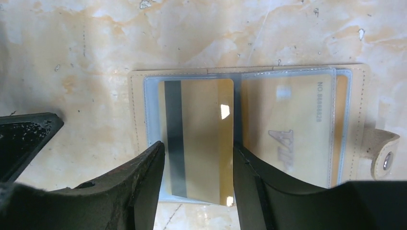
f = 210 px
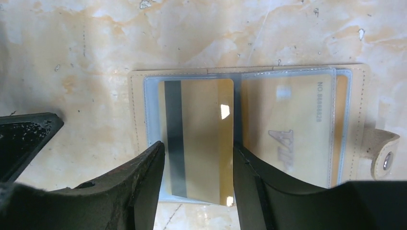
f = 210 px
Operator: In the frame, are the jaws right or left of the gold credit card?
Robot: left
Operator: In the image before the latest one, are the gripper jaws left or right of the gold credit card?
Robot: left
